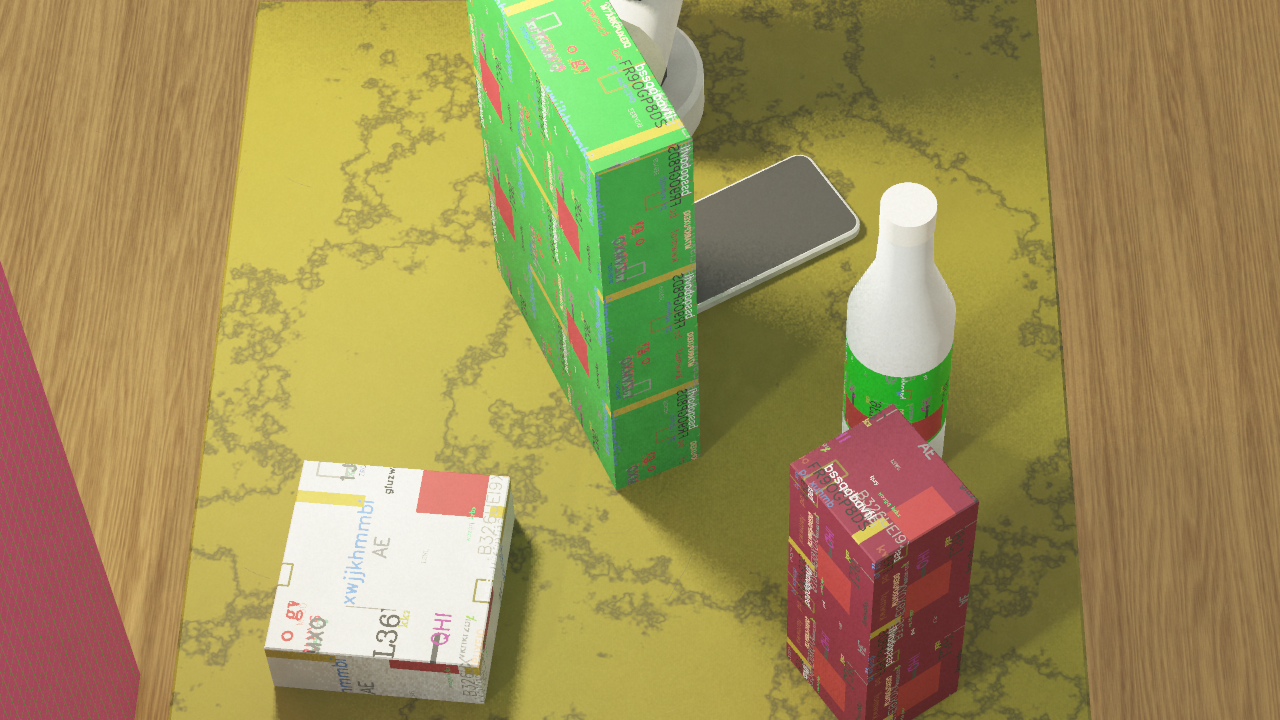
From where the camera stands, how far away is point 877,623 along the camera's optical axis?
154.3cm

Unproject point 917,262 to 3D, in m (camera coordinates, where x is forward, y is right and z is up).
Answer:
(1.597, 0.148, 0.052)

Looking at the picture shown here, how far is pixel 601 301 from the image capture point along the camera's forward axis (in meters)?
1.61

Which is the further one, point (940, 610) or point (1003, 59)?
point (1003, 59)

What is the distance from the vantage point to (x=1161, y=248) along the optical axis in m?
3.01

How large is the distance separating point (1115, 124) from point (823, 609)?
160.9cm

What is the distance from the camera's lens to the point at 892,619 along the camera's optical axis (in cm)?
155.0

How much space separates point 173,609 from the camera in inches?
110.28

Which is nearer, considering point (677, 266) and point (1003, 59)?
point (677, 266)

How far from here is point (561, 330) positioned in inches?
68.32

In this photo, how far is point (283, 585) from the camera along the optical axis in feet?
5.49

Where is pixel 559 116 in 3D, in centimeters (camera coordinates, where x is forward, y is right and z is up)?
(154.1, -4.1, 12.5)

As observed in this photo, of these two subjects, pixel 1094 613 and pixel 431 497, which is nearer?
pixel 431 497

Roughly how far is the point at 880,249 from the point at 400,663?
0.35 m

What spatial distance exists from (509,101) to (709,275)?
0.24m

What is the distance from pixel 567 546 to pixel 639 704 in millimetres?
113

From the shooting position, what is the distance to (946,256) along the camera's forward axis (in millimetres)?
1848
